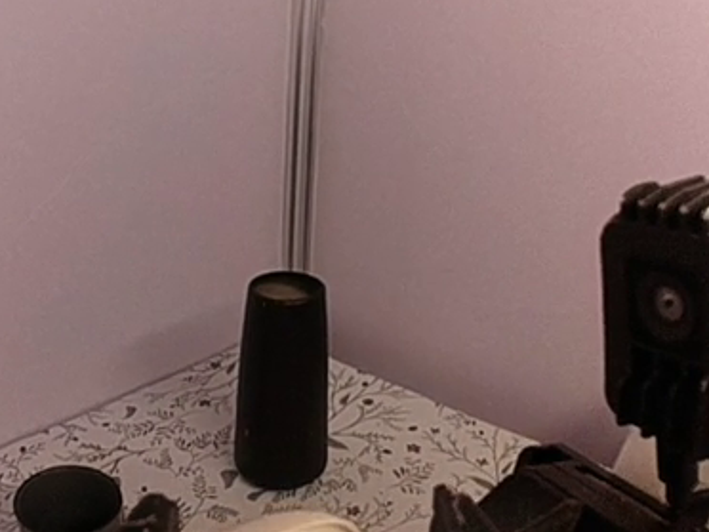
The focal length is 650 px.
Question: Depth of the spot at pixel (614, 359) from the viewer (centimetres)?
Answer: 13.6

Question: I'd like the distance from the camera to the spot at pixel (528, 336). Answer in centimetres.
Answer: 76.9

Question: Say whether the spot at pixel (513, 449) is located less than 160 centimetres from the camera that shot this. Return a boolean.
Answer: True

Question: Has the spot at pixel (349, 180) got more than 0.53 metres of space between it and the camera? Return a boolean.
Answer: True

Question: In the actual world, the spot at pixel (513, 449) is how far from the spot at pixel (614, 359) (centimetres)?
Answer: 63.7

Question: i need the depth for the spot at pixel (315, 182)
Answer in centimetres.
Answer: 90.9

